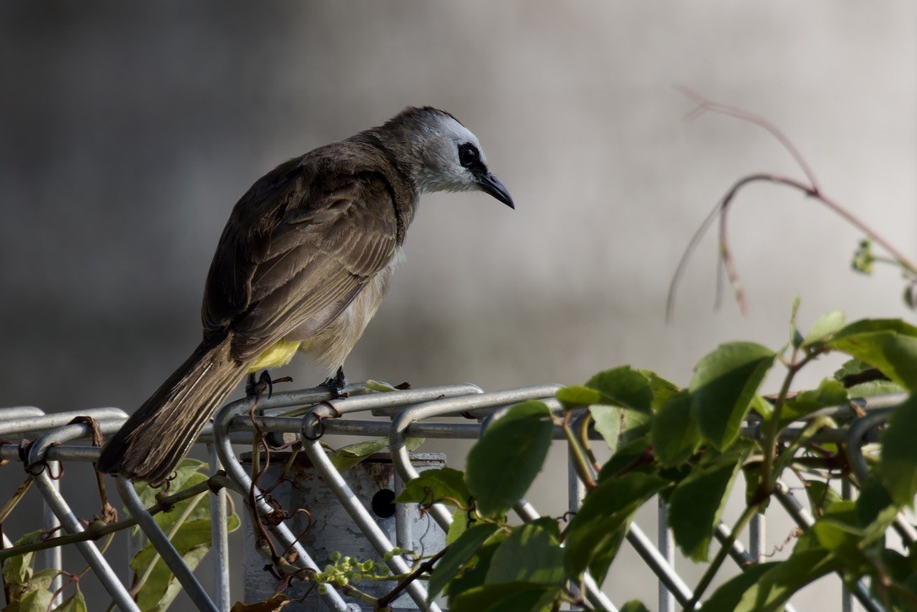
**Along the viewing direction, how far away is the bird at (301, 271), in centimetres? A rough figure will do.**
about 54 cm

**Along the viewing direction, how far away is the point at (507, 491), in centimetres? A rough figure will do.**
about 27 cm

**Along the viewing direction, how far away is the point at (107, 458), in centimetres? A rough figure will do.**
about 37 cm

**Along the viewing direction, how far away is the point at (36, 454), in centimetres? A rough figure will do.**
about 36 cm

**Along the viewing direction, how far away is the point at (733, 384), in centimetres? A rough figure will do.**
about 26 cm

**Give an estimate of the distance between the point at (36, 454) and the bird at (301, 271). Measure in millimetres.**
about 190 mm

